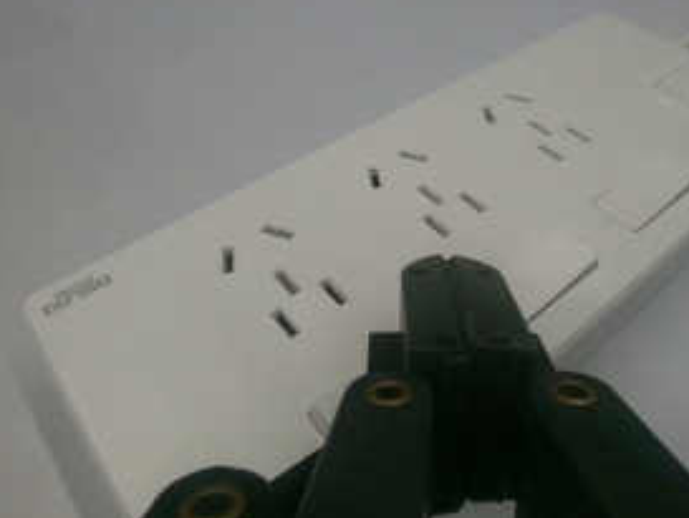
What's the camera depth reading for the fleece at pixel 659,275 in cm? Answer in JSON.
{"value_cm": null}
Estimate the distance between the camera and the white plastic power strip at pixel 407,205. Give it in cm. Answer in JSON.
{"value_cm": 14.2}
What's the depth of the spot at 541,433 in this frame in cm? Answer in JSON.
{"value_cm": 6.4}
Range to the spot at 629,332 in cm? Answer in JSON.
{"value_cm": 14.2}
